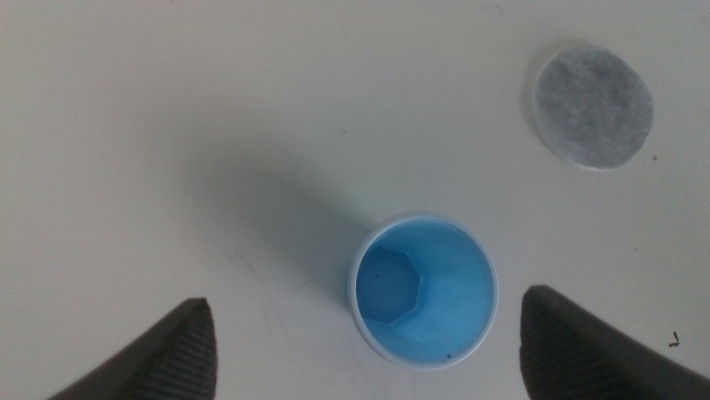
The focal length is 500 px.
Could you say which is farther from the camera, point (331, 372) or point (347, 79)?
point (347, 79)

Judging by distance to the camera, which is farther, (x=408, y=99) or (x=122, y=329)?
(x=408, y=99)

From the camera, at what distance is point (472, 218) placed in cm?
32.0

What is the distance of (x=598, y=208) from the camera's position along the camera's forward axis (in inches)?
13.36

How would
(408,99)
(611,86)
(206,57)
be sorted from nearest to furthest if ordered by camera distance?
(206,57), (408,99), (611,86)

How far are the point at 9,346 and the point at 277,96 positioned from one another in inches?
7.77

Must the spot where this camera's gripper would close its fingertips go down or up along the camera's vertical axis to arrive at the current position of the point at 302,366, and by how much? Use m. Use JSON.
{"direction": "down", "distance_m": 0.064}

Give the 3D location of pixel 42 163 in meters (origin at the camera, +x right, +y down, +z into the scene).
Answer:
(-0.174, -0.021, 0.276)

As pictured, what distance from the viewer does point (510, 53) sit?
0.348 metres

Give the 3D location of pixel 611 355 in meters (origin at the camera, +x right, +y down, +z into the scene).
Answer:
(0.041, 0.025, 0.083)

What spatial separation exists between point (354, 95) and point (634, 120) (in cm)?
19.7

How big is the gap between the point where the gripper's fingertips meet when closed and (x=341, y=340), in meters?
0.181

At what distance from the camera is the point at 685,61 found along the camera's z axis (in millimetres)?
377

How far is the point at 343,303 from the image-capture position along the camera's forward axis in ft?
0.972

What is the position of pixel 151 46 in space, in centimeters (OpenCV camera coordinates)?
(-12.4, -9.3, 30.0)

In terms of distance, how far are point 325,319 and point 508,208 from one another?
5.41 inches

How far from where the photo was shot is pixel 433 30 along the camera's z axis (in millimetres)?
339

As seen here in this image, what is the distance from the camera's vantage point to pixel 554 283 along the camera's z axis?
323mm

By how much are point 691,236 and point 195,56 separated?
351 millimetres

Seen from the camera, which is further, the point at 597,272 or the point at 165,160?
the point at 597,272

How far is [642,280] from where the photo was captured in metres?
0.336

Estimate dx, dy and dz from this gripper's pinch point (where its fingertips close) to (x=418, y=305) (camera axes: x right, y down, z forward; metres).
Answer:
(0.030, 0.031, 0.174)

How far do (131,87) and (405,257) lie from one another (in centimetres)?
18.8

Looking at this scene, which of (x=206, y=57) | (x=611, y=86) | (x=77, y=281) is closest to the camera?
(x=77, y=281)

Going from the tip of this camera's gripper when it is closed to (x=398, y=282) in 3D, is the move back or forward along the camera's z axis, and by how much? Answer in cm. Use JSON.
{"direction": "forward", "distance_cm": 17.8}

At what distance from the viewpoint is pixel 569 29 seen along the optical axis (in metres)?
0.363

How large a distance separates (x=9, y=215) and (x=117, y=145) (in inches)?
2.58
